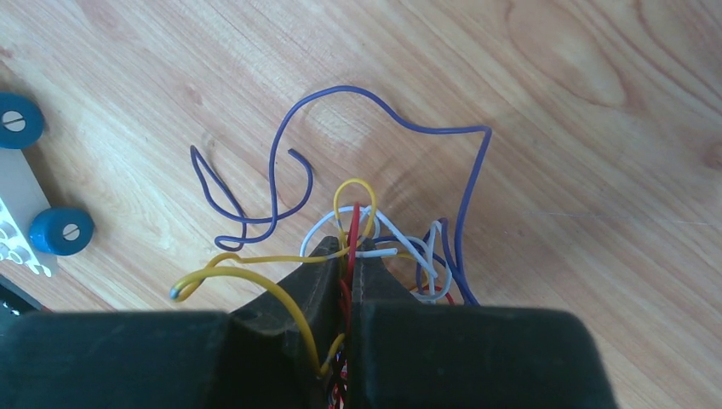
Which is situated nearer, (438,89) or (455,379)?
(455,379)

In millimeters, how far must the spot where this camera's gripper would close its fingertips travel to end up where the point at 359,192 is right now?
23

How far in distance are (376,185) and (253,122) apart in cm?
5.7

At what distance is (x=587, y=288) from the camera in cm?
13.9

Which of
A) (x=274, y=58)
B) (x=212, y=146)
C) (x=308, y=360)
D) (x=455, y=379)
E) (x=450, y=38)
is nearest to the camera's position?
(x=455, y=379)

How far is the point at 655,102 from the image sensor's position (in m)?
0.105

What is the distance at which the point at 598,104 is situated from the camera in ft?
0.359

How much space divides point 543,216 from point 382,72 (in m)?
0.077

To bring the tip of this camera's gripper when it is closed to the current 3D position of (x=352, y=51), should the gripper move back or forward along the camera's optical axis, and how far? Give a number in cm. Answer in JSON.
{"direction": "back", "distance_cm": 2.5}

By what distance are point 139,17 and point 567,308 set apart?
0.207 m

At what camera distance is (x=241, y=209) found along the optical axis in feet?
0.574

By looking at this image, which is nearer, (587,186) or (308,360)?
(308,360)

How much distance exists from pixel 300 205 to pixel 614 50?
4.84 inches

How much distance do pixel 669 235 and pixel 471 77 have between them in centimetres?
8.5

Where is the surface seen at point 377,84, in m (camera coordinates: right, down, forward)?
(0.007, -0.041, 0.127)

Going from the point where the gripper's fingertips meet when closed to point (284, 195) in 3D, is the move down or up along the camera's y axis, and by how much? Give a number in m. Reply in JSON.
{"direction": "up", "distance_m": 0.021}

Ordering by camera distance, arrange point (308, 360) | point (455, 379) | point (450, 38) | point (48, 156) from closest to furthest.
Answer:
1. point (455, 379)
2. point (308, 360)
3. point (450, 38)
4. point (48, 156)

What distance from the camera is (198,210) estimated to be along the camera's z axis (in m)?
0.184

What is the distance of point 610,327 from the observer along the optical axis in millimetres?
144

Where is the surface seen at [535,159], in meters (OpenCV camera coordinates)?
(0.060, -0.014, 0.123)

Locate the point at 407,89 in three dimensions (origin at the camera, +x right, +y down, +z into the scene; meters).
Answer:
(0.017, -0.038, 0.125)

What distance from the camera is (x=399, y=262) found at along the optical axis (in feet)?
0.532

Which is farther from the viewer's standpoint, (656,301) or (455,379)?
(656,301)

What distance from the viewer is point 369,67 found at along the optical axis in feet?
0.411

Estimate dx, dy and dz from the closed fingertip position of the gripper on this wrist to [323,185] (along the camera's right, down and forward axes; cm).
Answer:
(-0.8, -2.5, 0.5)

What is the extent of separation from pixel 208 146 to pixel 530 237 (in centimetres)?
14.0

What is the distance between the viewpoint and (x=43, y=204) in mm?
203
